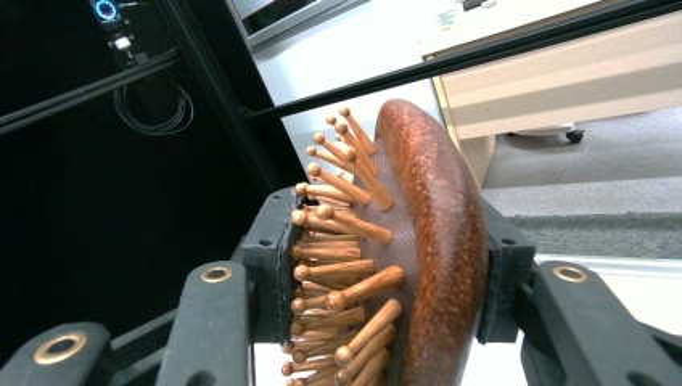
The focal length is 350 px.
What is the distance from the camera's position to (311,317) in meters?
0.09

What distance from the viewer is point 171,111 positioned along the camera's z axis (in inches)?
53.20

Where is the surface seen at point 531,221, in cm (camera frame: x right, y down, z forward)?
(71.2, 10.7, 129.5)

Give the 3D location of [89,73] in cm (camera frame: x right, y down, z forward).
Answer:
(-82.2, -39.1, 113.7)

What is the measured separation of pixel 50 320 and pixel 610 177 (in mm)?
1968

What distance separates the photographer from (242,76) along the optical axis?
1.33 metres

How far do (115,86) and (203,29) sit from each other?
1.204ft

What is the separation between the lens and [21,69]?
100.3 centimetres

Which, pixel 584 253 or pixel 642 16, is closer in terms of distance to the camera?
pixel 642 16

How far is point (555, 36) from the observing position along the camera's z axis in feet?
2.50

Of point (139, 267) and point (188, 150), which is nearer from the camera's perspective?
point (139, 267)

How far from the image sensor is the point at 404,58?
1.23 meters

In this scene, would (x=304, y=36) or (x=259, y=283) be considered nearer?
(x=259, y=283)

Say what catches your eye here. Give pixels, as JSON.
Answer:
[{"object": "hairbrush", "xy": [419, 242]}]

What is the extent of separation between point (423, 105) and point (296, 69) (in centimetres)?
55.1

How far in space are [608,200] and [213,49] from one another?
153.8cm

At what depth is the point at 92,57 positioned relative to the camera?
44.97 inches

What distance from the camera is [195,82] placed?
135.9 centimetres
